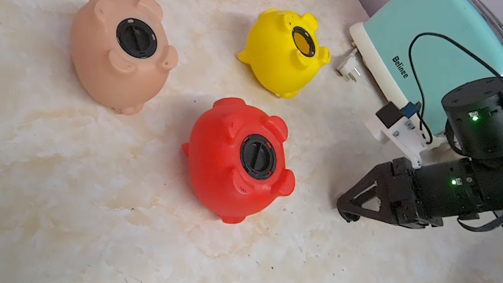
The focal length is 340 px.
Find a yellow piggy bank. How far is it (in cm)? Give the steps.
Pixel: (286, 57)
Edges: (256, 77), (315, 18)
Size in pixels = sqrt((315 - 256)^2 + (77 - 18)^2) = 83 px
Actual size: about 11.5 cm
Distance from the camera = focal length * actual size / size in pixels = 340 * 11.5 / 83 = 47.1 cm
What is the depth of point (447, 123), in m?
0.366
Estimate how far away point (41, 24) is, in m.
0.421
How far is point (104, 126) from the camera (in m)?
0.386
